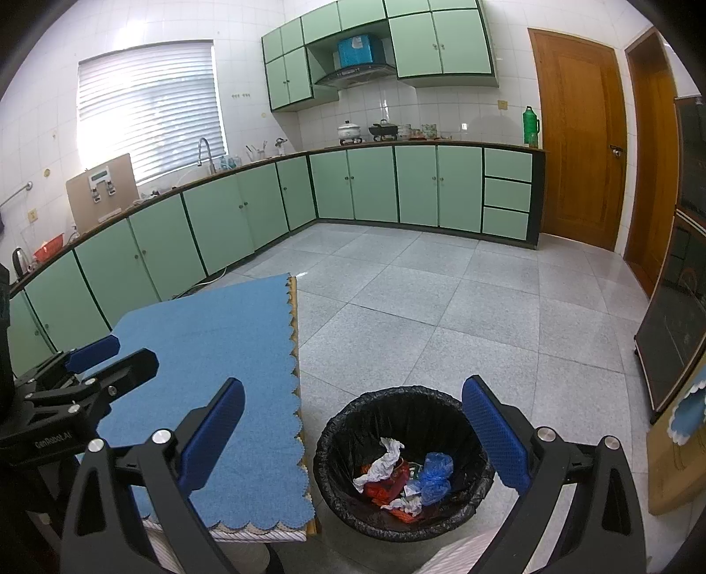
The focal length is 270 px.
<question>What depth would a depth sensor at the camera report for the bin seen at (x=404, y=459)? Roughly is fine. Say it as you would aloud.</question>
<answer>Sixty-two centimetres.</answer>
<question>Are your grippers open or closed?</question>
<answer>They look open.</answer>
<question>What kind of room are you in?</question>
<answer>I'm in a kitchen with green cabinets and a grey tiled floor.</answer>
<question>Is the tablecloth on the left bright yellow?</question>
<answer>No, it's blue.</answer>
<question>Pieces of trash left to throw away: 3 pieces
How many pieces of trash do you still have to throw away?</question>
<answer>I still have 3 pieces of trash to throw away.</answer>
